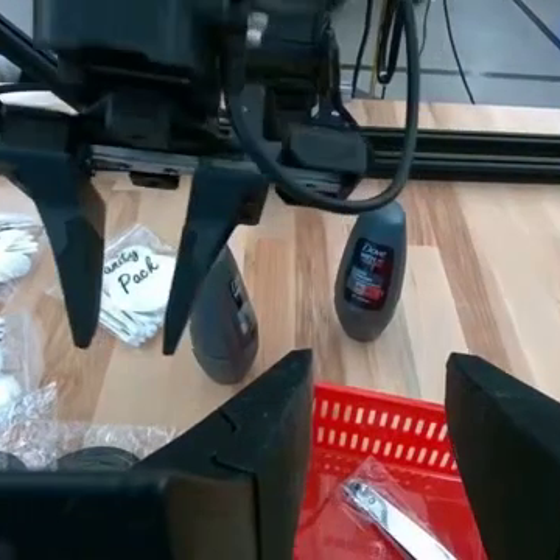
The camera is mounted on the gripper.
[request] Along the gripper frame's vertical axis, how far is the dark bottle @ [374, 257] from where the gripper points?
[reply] 4.5 cm down
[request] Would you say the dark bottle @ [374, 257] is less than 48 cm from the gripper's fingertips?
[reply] Yes
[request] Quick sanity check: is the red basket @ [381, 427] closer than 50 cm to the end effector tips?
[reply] Yes
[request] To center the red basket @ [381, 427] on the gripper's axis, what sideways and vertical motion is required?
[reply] 1.8 cm right and 12.7 cm down
